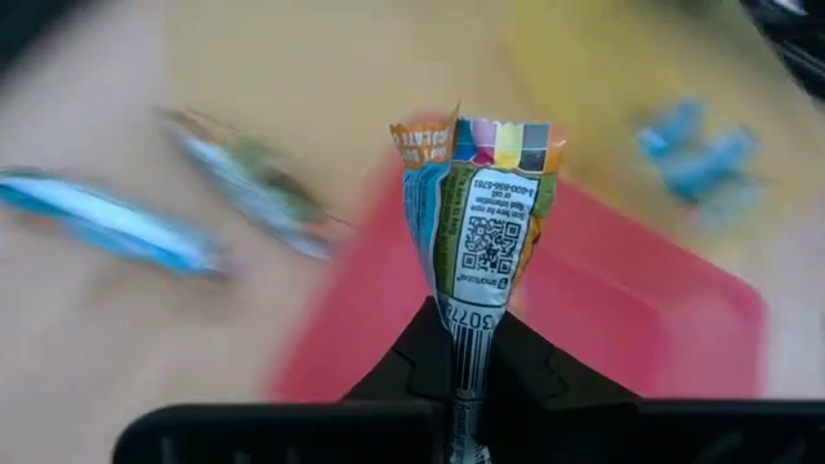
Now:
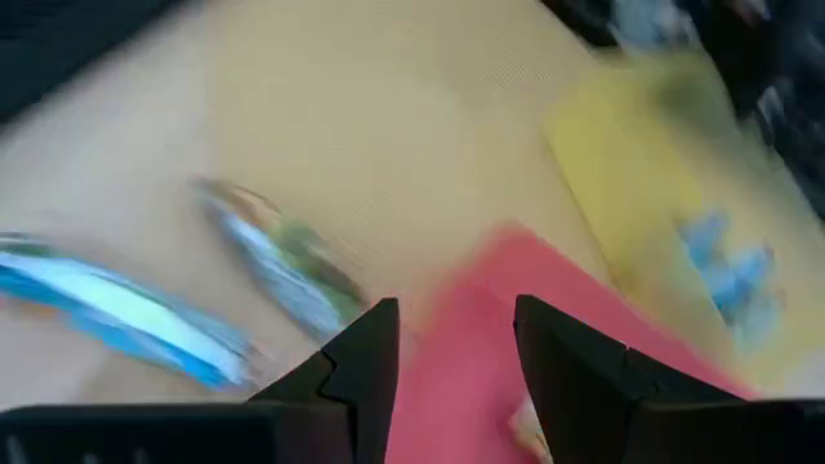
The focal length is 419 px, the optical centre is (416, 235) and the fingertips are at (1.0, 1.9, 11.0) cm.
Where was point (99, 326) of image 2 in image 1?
[86, 231]
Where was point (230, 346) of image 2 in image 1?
[197, 243]
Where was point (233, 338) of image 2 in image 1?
[201, 238]
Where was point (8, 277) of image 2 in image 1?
[10, 194]
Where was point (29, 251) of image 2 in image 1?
[21, 174]
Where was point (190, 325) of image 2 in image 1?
[159, 226]
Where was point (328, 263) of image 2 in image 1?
[278, 171]
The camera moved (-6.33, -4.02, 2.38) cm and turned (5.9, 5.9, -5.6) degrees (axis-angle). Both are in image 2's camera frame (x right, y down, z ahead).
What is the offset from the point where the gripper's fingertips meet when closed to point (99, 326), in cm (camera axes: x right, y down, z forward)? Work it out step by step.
In image 1: (86, 231)
Lens distortion: small
Corrected for the turn = (86, 231) rotated by (-5.9, -5.9, 5.6) degrees = (10, 238)
Parallax in x = 10 - 99 = -89 px
Pixels from centre = 10 - 416 = -406 px
Depth = (focal length · move right - pixels from centre · move ahead) / parallax = (419 · (-6.33) - (-406) · 2.38) / (-89) = (-2652.27 - (-966.28)) / (-89) = -1685.99 / (-89) = 18.9 cm
Right of the camera ≈ -14.5 cm
Down from the camera ≈ 4.1 cm
From the fingertips = (right, down, depth) - fingertips = (-14.5, 4.1, 18.9) - (1.0, 1.9, 11.0) = (-15.5, 2.2, 7.9) cm
Between the fingers? no
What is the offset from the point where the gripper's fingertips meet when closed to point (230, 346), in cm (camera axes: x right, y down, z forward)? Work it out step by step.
In image 1: (197, 243)
Lens distortion: small
Corrected for the turn = (197, 243) rotated by (-5.9, -5.9, 5.6) degrees = (136, 263)
Parallax in x = 136 - 230 = -94 px
Pixels from centre = 136 - 416 = -280 px
Depth = (focal length · move right - pixels from centre · move ahead) / parallax = (419 · (-6.33) - (-280) · 2.38) / (-94) = (-2652.27 - (-666.4)) / (-94) = -1985.87 / (-94) = 21.1 cm
Right of the camera = (x - centre x) · depth / focal length = (230 - 416) · 21.1 / 419 = -9.4 cm
Down from the camera = (y - centre y) · depth / focal length = (346 - 235) · 21.1 / 419 = 5.6 cm
From the fingertips = (right, down, depth) - fingertips = (-9.4, 5.6, 21.1) - (1.0, 1.9, 11.0) = (-10.4, 3.7, 10.1) cm
Between the fingers? no
